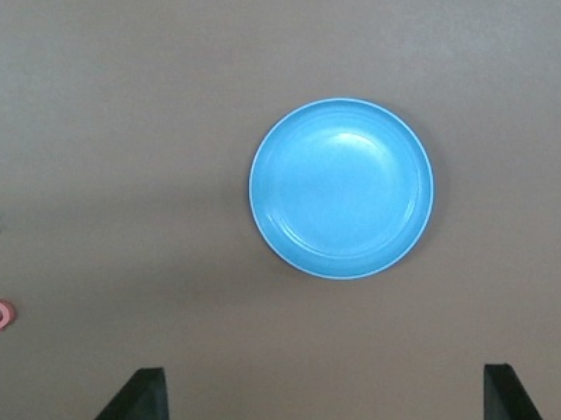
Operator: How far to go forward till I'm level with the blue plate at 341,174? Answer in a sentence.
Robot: In the gripper's forward direction, the gap from the tips to the blue plate at 341,174 measures 43.4 centimeters.
